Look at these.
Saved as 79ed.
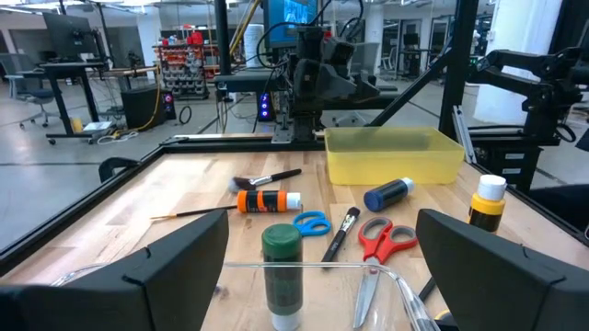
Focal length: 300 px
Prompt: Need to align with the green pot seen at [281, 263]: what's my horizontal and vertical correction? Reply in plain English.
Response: Just 24 mm to the left and 101 mm down.

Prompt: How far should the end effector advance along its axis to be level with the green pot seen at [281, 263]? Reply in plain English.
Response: The green pot seen at [281, 263] is 106 mm ahead.

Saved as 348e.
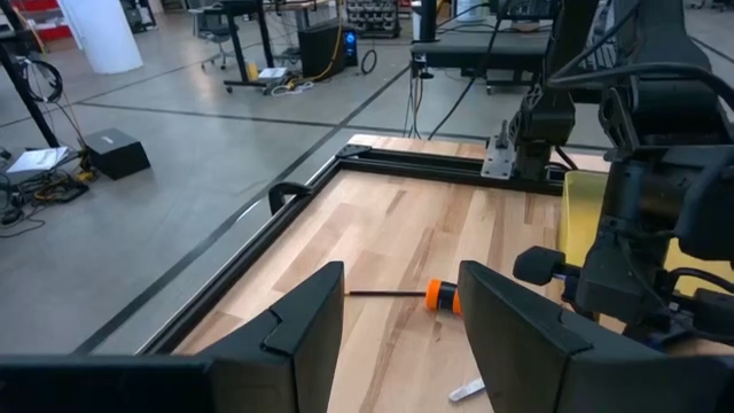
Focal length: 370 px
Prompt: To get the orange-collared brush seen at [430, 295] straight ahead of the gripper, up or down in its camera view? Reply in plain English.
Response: Down, in the image.

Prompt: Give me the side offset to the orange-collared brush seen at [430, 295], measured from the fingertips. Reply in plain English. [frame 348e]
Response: Just about 60 mm to the right.

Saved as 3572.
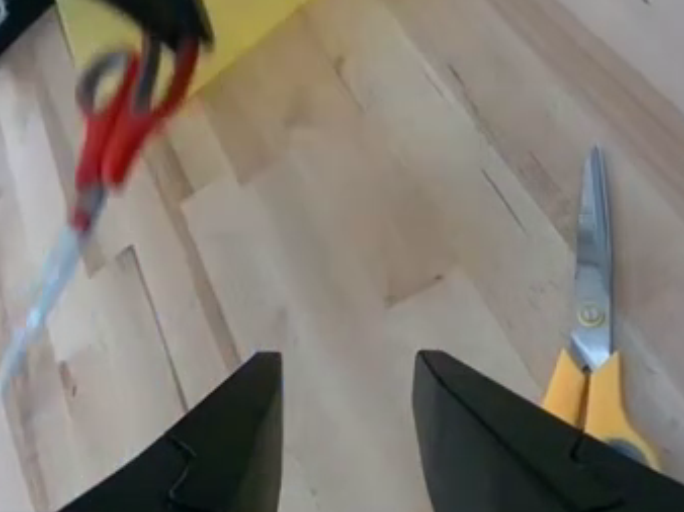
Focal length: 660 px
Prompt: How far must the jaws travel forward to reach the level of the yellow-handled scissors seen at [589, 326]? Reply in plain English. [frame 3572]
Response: Around 160 mm forward.

